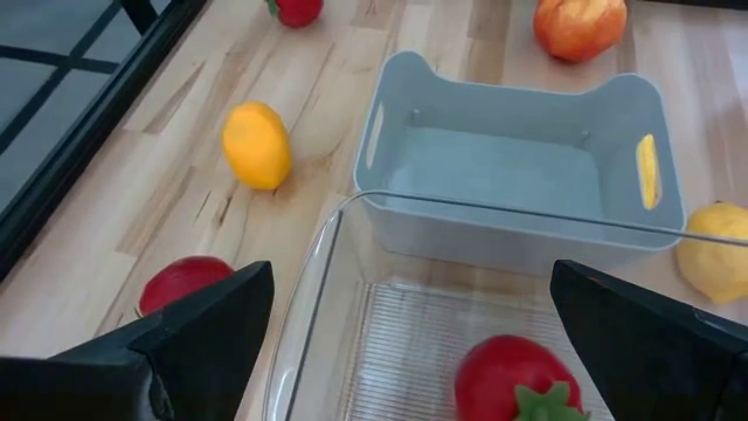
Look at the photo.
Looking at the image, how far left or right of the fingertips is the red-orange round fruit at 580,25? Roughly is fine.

right 174 mm

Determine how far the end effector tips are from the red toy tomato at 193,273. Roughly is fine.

175 mm

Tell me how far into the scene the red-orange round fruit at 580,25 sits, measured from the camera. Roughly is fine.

343 mm

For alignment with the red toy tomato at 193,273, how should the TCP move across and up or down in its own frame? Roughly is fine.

left 124 mm, then down 58 mm

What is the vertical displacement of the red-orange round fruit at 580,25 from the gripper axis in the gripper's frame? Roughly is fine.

up 101 mm

